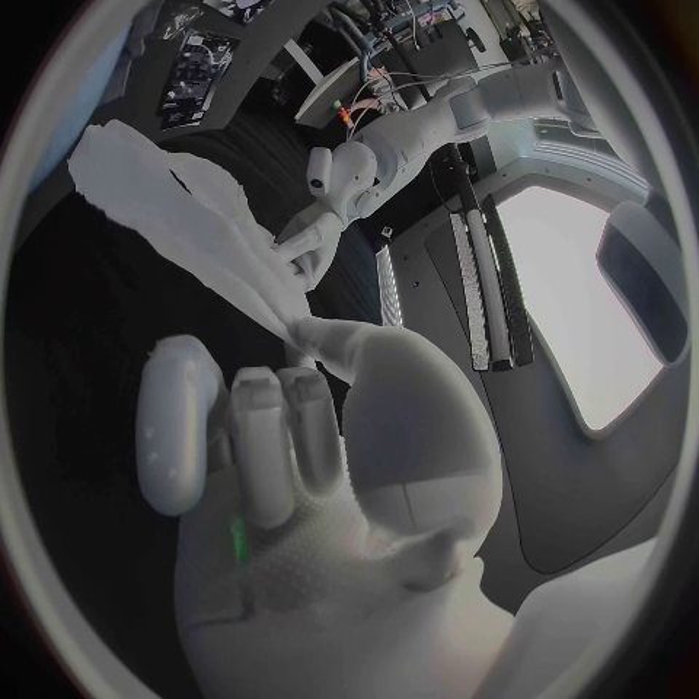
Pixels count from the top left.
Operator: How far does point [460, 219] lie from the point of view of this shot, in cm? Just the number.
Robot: 44.7
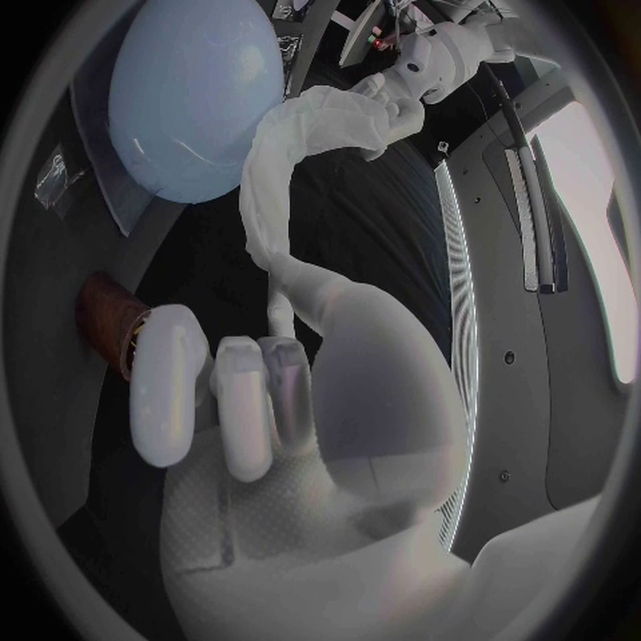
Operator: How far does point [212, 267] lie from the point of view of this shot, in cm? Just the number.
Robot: 57.6
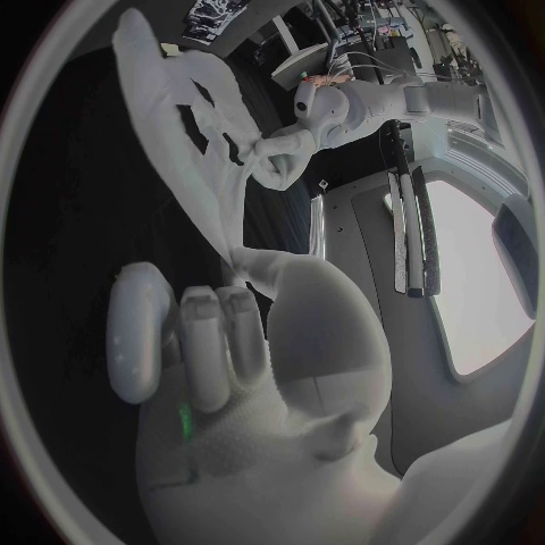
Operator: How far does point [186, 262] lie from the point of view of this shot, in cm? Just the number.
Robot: 54.2
